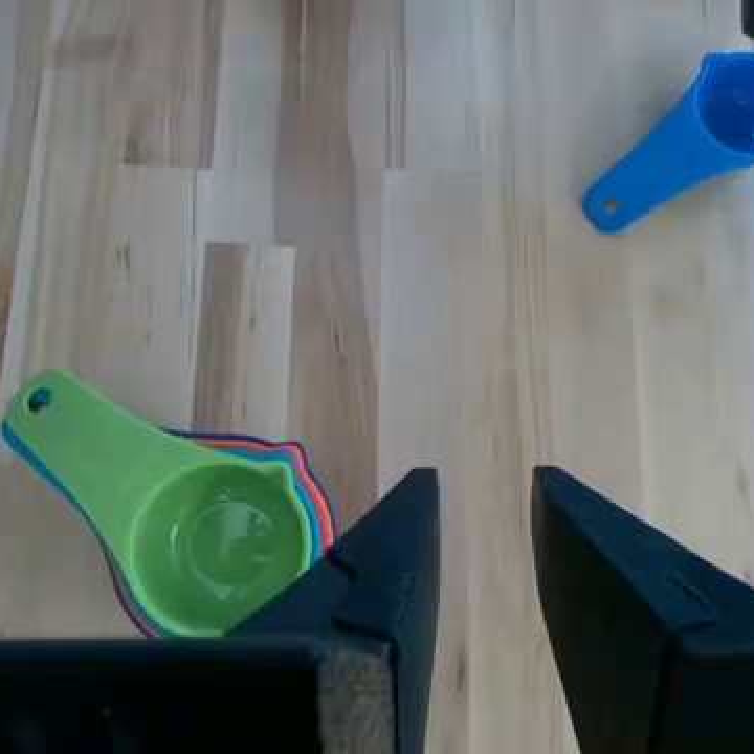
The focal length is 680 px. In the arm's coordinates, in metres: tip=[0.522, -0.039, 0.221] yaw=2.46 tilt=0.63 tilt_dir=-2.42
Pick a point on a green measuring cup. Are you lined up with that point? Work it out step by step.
Green measuring cup: pixel (193, 509)
Going straight down, the gripper lands at: (391, 537)
Gap right in the image ≈ -0.080 m
Gap up in the image ≈ 0.007 m
Image right, in the arm's axes = (cos(yaw), sin(yaw)) = (cos(2.46), sin(2.46)) = (-0.777, 0.630)
Image up, in the arm's axes = (-sin(yaw), cos(yaw)) = (-0.630, -0.777)
Move = gap right × image right + gap up × image up = -0.080 × (-0.777, 0.630) + 0.007 × (-0.630, -0.777) = (0.058, -0.056) m
Goal = tip + move = (0.522, -0.039) + (0.058, -0.056) = (0.580, -0.095) m
Distance to move = √(0.058² + (-0.056)²) = 0.081 m
Lined up (within 0.02 m)? 0.081 ≥ 0.02, so no
